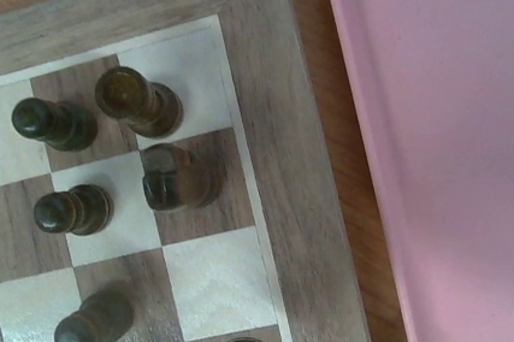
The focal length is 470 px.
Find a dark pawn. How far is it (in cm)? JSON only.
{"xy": [64, 125], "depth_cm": 13.1}
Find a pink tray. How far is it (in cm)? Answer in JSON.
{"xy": [484, 29], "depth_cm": 15.4}
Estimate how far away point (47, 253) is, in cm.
15.0
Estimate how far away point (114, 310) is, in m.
0.140
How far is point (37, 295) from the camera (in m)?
0.151
